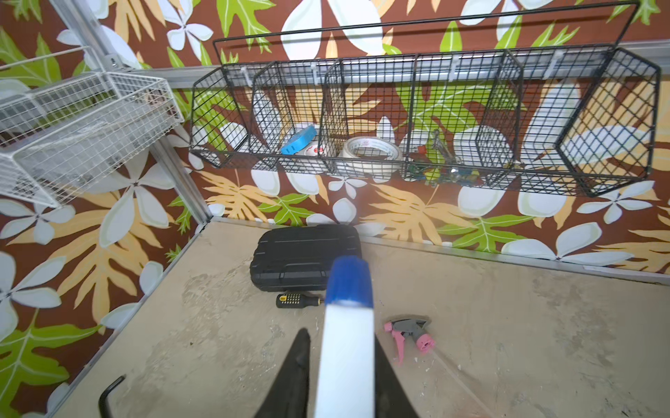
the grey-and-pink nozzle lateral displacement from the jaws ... 140 mm to the right
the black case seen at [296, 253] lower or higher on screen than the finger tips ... higher
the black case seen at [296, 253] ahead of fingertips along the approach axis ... 370 mm
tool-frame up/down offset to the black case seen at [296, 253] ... 234 mm down
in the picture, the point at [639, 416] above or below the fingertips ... below
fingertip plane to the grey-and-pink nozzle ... 245 mm
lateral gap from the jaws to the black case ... 87 mm to the left
